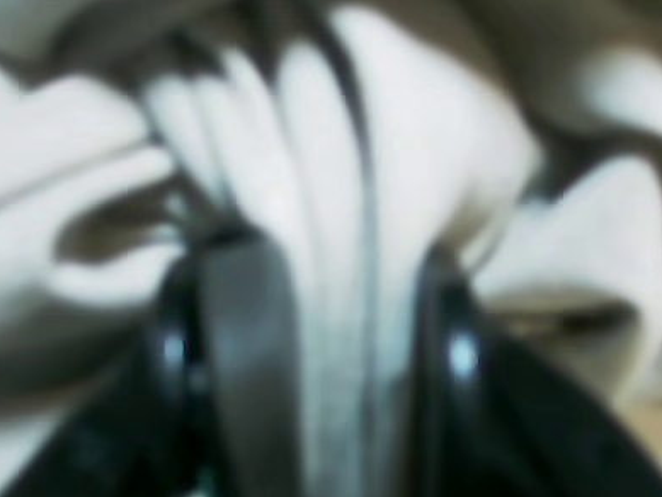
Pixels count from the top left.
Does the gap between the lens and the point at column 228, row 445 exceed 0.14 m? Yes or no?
No

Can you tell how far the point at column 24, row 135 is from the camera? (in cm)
I'd say 11.4 cm.

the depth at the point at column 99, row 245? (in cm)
I'd say 11.4 cm.

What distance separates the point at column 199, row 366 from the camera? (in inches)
About 3.8 in from the camera.

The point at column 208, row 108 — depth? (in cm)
Depth: 11.2 cm.

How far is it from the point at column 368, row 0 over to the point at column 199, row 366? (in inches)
~1.9 in

